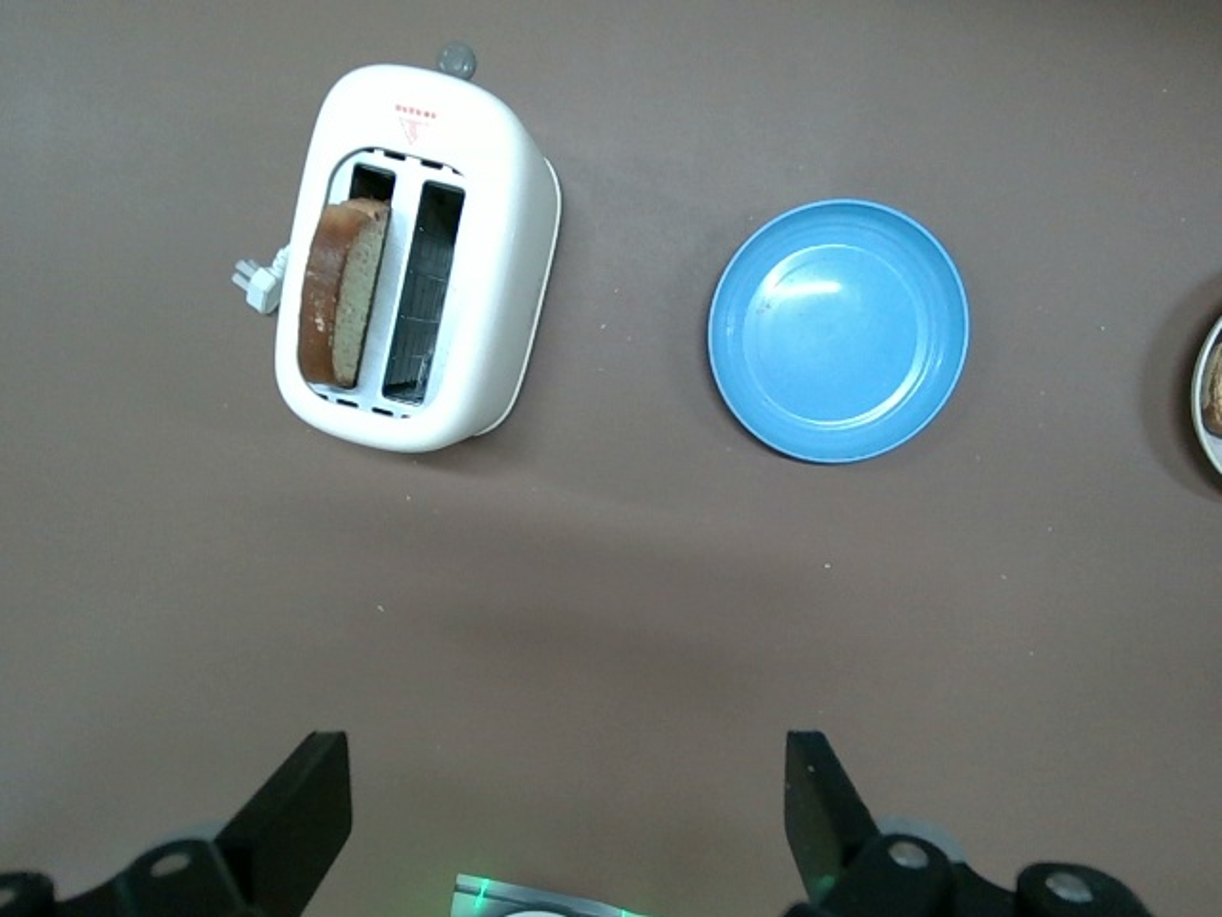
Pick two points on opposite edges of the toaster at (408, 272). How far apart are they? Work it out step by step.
True size ≈ 21.6 cm
Edges: (326, 430), (498, 100)
Size in pixels = √((498 − 326)² + (430 − 100)²) = 372 px
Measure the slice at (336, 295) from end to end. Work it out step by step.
True size ≈ 10.3 cm
Edges: (320, 383), (355, 199)
Size in pixels = √((355 − 320)² + (383 − 199)²) = 187 px
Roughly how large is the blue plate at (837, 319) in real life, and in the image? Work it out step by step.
True size ≈ 19.6 cm
Edges: (839, 201), (839, 461)
Size in pixels = 461 − 201 = 260 px
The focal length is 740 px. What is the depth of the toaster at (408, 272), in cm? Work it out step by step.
Depth = focal length × true size ÷ size in pixels = 740 × 21.6 ÷ 372 = 43.0 cm
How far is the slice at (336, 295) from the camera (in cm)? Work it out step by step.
Depth = focal length × true size ÷ size in pixels = 740 × 10.3 ÷ 187 = 40.8 cm
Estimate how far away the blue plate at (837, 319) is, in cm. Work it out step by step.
Depth = focal length × true size ÷ size in pixels = 740 × 19.6 ÷ 260 = 55.8 cm
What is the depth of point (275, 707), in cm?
65.3
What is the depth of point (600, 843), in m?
0.663
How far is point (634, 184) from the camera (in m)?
0.571
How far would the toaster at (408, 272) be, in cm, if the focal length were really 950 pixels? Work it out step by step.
Depth = focal length × true size ÷ size in pixels = 950 × 21.6 ÷ 372 = 55.2 cm
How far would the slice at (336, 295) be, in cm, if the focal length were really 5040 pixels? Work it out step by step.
Depth = focal length × true size ÷ size in pixels = 5040 × 10.3 ÷ 187 = 277.6 cm
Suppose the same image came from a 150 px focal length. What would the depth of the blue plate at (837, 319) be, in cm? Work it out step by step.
Depth = focal length × true size ÷ size in pixels = 150 × 19.6 ÷ 260 = 11.3 cm
